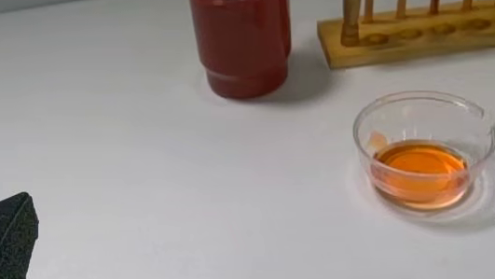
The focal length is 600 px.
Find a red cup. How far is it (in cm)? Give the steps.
Pixel: (240, 25)
Opposite edges: (195, 30), (289, 27)
Span in the image = √((289 - 195)² + (30 - 27)²) = 94 px
Physical span ≈ 7.3 cm
Distance = focal length × physical span / span in the image = 600 × 7.3 / 94 = 46.6 cm
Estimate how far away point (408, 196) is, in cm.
37.9
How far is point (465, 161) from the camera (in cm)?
40.8
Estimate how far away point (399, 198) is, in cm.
38.7
